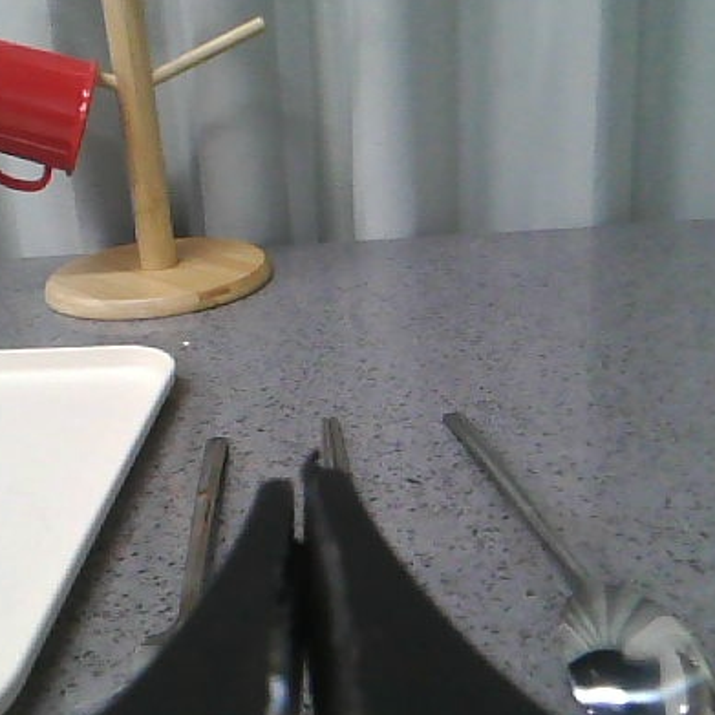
If sunlight bounced off a mirror at the chopsticks at <205, 500> and landed on the spoon at <624, 672>, which way in the frame would the reflected light travel, left or right?
Answer:
Right
Scanning the photo bottom row first and moving up, which gets encountered later, the spoon at <624, 672> or the chopsticks at <205, 500>?
Answer:
The chopsticks
Reading the photo row by row from the top, which of the chopsticks at <205, 500> or the spoon at <624, 672> would you reach first?
Answer:
The chopsticks
